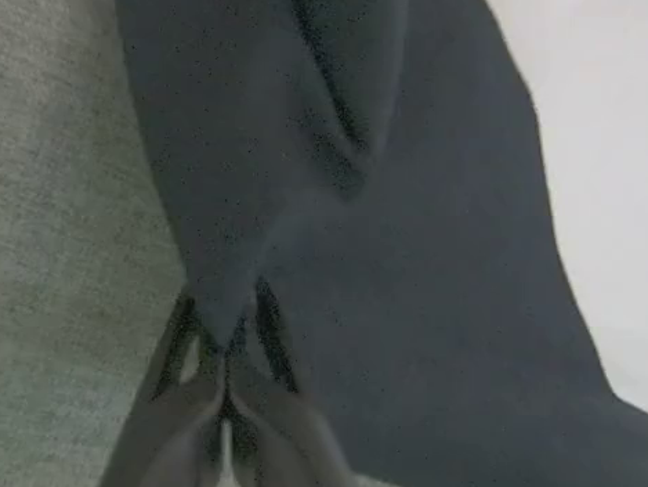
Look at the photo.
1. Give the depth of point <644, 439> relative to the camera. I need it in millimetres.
I'd estimate 213 mm.
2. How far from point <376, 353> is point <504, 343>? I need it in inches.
Approximately 1.7 in.
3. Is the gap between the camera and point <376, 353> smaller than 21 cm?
yes
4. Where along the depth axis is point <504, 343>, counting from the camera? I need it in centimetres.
I'd say 18.5 cm.
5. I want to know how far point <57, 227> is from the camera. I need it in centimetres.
Close to 11.7 cm.
